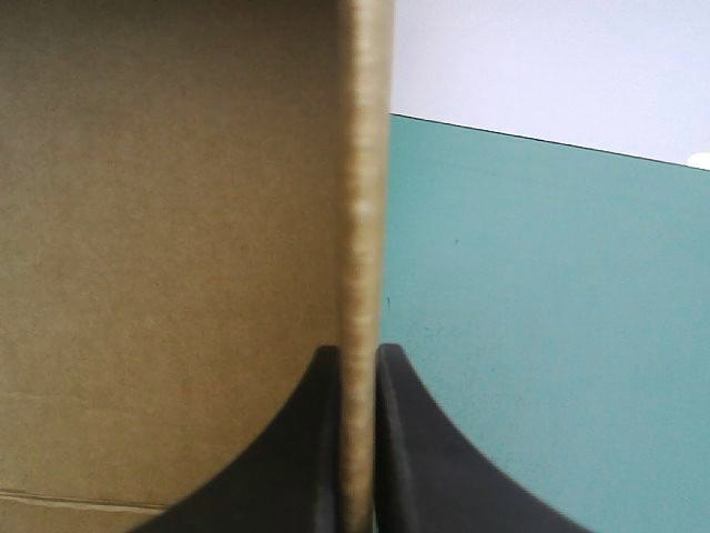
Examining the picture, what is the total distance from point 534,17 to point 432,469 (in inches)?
22.81

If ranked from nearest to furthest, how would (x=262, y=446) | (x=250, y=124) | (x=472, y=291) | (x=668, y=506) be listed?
(x=262, y=446)
(x=250, y=124)
(x=668, y=506)
(x=472, y=291)

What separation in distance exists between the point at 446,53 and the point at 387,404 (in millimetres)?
553

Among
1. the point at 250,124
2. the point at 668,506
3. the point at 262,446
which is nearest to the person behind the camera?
the point at 262,446

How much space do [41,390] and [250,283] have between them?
0.252ft

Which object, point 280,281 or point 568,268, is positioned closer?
point 280,281

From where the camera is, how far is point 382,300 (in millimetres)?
497

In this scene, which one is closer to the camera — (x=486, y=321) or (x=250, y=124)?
(x=250, y=124)

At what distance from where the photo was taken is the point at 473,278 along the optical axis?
0.502m

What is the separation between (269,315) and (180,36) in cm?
7.9

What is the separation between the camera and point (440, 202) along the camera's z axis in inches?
21.49

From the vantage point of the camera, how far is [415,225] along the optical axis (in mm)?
535

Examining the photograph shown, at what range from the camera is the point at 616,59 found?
55.5 cm

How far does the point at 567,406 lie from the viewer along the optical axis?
43.8cm

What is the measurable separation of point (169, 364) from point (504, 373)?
351mm

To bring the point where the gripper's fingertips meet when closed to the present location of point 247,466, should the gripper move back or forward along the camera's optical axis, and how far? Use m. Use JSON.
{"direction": "back", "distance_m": 0.049}

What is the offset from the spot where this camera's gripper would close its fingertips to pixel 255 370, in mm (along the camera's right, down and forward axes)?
(-30, 6, 38)

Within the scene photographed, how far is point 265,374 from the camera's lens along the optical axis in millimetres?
161

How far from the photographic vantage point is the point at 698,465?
408 millimetres

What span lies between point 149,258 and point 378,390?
9.0 centimetres

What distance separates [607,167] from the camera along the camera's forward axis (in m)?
0.549

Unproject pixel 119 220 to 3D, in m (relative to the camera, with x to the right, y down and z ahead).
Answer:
(-0.067, -0.006, 0.157)

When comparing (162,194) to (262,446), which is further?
(162,194)

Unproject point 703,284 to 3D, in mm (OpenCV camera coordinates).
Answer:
(303, 38, 479)

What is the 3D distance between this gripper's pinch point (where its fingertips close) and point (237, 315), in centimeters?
5.1

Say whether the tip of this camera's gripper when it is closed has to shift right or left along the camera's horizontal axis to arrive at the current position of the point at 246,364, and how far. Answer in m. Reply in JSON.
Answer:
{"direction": "left", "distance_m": 0.033}

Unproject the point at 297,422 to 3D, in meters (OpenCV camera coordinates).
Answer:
(-0.009, 0.028, 0.086)
